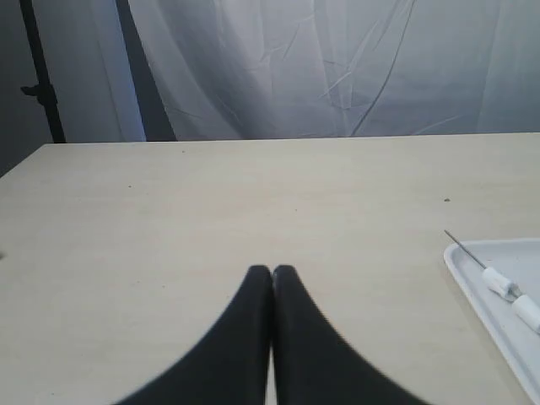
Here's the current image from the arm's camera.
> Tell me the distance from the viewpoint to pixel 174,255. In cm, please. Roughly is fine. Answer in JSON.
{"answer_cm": 43}
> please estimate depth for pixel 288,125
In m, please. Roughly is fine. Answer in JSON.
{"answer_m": 0.78}
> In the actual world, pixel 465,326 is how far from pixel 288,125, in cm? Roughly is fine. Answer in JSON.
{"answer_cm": 51}
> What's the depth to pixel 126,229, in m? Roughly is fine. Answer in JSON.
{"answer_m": 0.48}
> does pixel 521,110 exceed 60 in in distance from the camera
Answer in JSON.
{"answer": false}
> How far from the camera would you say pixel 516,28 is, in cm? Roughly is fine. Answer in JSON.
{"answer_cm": 66}
